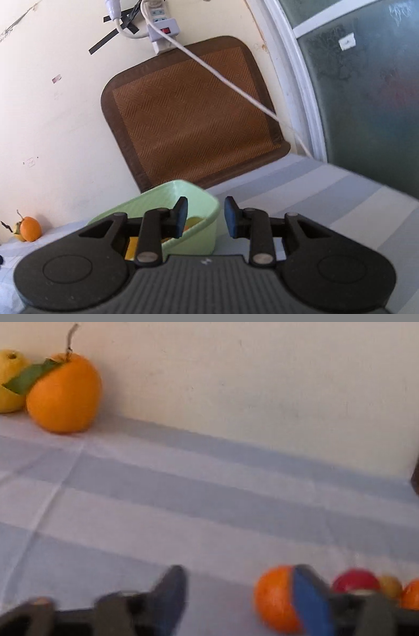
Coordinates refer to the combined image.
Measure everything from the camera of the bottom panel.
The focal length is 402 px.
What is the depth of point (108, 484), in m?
0.310
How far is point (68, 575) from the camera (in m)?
0.214
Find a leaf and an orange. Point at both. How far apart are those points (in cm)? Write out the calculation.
Leaf: pixel (30, 377), depth ≈ 33.6 cm
Orange: pixel (276, 604), depth ≈ 20.7 cm
Difference in the image plane ≈ 27.6 cm
Depth difference = 33.6 − 20.7 = 12.9 cm
Total distance = √(difference in the image plane² + depth difference²) = √(27.6² + 12.9²) = 30.5 cm
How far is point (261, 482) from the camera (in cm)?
38.2
